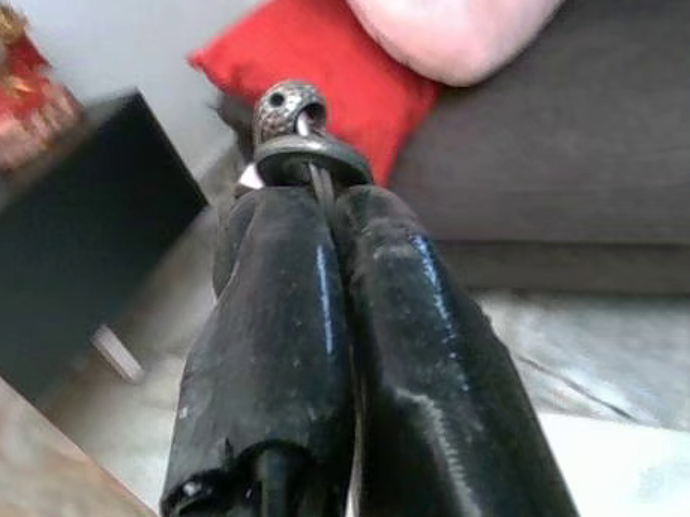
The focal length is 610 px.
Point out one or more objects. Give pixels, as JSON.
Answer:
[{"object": "key ring", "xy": [299, 140]}]

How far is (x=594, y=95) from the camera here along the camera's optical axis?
0.836m

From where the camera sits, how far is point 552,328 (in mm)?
1048

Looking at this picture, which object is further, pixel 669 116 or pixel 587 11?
pixel 587 11

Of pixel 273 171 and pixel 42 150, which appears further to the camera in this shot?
pixel 42 150

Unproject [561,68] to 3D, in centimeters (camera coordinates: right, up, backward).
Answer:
(30.9, 27.4, -86.9)

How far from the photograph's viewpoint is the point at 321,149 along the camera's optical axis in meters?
0.096

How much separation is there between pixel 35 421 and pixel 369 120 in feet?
1.931

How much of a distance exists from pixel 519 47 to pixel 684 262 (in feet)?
1.270

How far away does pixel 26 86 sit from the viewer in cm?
122.7

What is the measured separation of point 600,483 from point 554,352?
0.731 ft

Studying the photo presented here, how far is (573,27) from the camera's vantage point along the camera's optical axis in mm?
925

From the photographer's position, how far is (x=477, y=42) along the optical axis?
840 mm

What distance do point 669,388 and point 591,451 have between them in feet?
0.485

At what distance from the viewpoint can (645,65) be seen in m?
0.837

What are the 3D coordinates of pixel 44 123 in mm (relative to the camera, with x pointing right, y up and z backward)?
(-635, 285, -1208)

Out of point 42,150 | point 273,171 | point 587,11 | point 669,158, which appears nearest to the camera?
point 273,171

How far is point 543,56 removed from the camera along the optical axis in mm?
897
